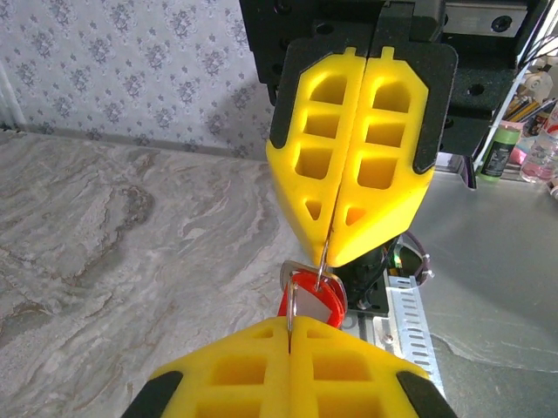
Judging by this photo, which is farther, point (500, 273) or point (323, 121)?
point (500, 273)

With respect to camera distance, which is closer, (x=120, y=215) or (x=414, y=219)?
(x=120, y=215)

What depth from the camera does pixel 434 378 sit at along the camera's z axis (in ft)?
1.24

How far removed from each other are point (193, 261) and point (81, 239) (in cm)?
17.2

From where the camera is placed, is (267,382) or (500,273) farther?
(500,273)

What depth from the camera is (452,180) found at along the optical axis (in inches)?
27.89

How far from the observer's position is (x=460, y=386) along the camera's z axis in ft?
1.23

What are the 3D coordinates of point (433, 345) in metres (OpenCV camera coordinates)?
(0.182, 0.164, 0.410)

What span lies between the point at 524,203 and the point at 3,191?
94.6cm

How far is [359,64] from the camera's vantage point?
4.21 inches

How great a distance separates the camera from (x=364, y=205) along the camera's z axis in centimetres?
10.0

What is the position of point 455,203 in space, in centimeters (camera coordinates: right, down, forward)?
(32.7, -1.2, 64.7)

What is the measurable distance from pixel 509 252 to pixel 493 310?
14.1 centimetres

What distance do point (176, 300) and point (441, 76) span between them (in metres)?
0.40

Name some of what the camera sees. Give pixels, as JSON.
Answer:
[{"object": "keyring", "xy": [288, 279]}, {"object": "keys", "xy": [316, 300]}]

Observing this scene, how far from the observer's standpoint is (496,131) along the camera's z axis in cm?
66.9

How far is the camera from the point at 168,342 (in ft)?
1.26

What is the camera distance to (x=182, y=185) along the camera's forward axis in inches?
24.33
